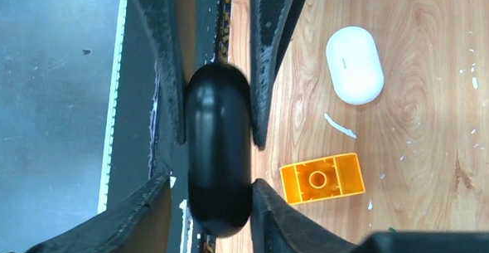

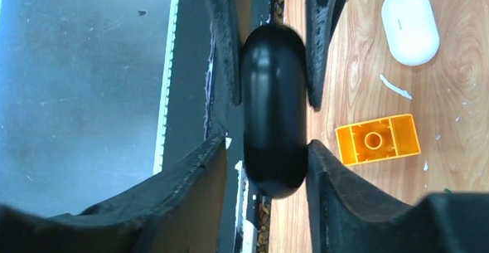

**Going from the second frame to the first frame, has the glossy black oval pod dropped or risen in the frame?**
dropped

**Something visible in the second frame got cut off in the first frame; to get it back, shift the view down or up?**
down

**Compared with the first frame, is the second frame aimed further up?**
no

